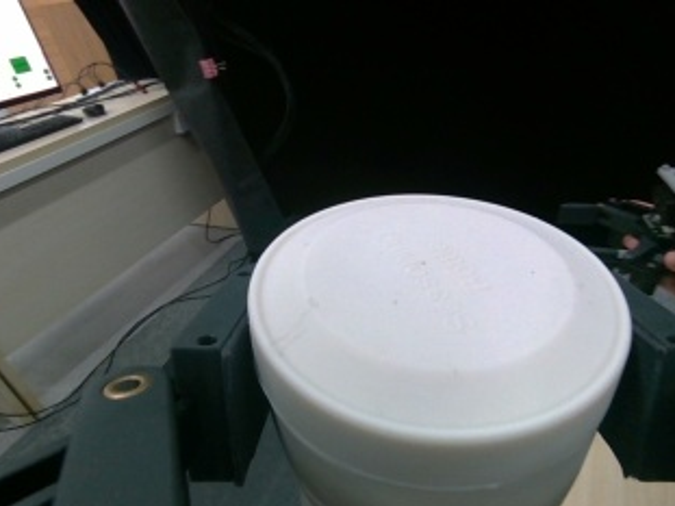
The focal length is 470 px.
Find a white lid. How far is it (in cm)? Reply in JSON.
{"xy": [439, 315], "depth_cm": 7.2}
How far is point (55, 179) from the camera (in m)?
1.522
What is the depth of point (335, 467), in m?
0.066
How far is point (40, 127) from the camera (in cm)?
172.2
